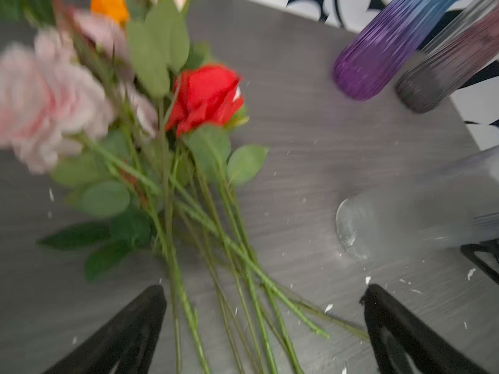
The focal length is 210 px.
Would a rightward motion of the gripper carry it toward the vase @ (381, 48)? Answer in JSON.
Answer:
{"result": true}
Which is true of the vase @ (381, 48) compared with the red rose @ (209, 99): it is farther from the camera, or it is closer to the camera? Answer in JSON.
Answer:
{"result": "farther"}
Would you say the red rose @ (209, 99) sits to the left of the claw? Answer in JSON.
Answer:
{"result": true}
